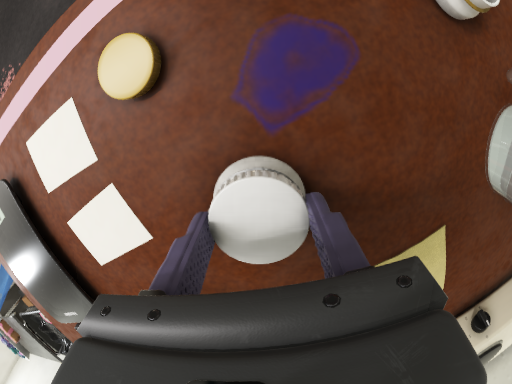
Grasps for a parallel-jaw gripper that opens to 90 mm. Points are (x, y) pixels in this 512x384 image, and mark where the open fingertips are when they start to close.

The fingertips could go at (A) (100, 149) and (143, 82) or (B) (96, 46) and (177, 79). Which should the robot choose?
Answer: B

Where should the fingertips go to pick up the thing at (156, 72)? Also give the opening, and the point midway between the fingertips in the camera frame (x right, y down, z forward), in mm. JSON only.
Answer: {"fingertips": [[122, 113], [143, 20]], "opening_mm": 70, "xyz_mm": [-88, -88, 134]}

